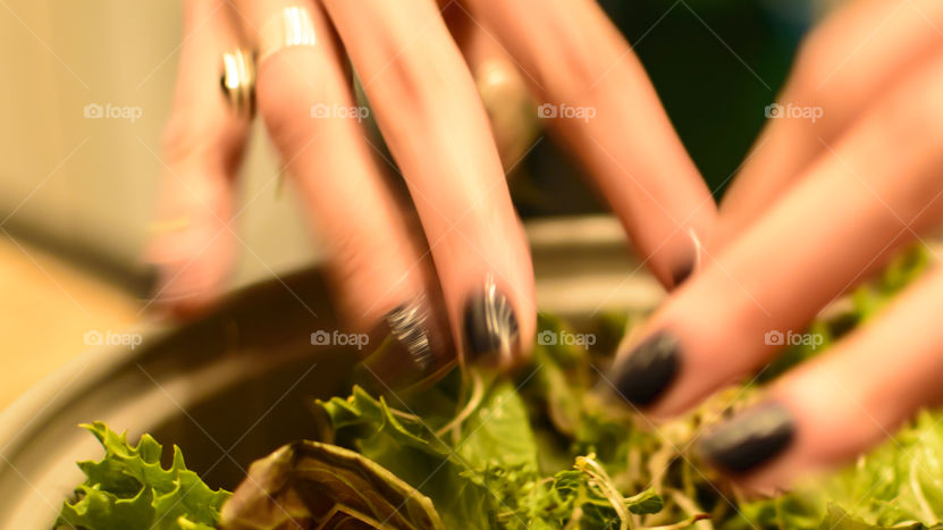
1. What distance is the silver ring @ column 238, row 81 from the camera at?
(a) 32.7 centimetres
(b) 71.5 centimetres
a
